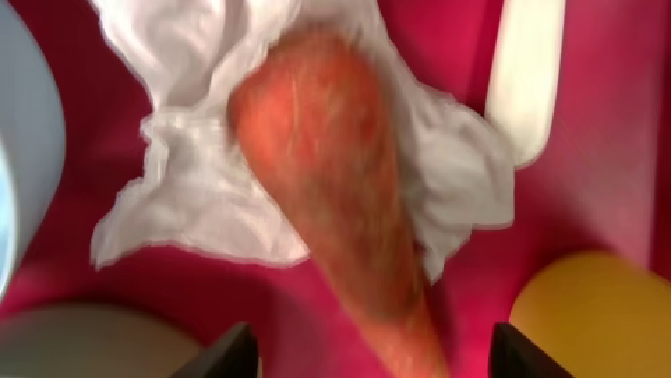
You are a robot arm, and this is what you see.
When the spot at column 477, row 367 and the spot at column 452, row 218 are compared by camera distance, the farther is the spot at column 477, row 367.
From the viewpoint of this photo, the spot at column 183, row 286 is 6.3 inches away.
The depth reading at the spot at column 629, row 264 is 6.1 inches.
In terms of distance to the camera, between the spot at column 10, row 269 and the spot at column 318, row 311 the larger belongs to the spot at column 318, row 311.
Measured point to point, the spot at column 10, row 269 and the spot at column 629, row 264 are 7.2 inches apart.
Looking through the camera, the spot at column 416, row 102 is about 4.6 inches away.
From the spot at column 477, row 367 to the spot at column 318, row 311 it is 2.9 inches.
